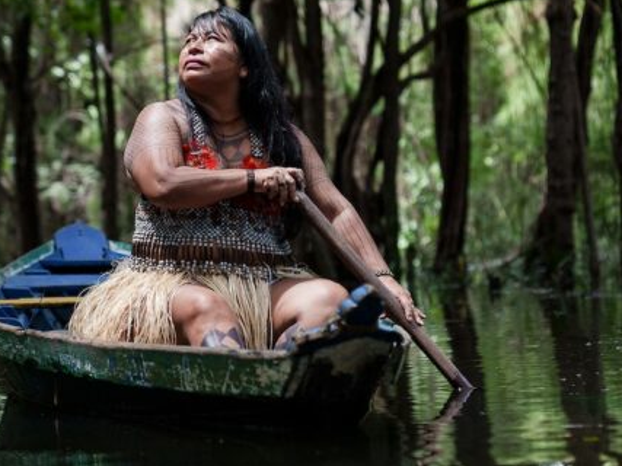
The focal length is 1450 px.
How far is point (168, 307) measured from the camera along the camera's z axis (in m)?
4.43

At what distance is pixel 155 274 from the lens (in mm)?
4606

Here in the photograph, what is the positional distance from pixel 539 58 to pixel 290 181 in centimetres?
1046

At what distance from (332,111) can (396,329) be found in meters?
15.6

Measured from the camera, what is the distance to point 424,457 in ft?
11.4

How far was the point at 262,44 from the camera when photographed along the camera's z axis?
486 cm

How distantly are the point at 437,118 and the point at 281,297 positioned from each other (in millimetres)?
9375

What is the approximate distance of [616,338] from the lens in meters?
6.36

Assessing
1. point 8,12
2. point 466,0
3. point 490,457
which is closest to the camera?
point 490,457

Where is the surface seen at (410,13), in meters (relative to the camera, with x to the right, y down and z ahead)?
(0.94, -2.08, 13.72)

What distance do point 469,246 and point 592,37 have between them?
4.31 m

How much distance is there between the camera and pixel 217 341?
422cm

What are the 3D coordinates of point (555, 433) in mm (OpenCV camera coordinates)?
(632, 518, 3720)

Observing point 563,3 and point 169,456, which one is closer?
point 169,456

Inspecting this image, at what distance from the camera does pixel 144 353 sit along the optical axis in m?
4.14

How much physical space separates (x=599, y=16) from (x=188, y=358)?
8.69 metres

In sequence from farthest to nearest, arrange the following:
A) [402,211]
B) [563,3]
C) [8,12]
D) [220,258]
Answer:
1. [402,211]
2. [8,12]
3. [563,3]
4. [220,258]

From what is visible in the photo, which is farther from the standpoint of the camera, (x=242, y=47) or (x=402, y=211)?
(x=402, y=211)

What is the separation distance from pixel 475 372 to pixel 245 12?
477 centimetres

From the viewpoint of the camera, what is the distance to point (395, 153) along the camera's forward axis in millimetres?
12108

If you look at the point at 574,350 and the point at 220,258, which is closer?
the point at 220,258

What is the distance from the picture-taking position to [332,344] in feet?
12.0

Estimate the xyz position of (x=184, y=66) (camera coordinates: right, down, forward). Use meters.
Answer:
(-0.41, -0.54, 4.69)
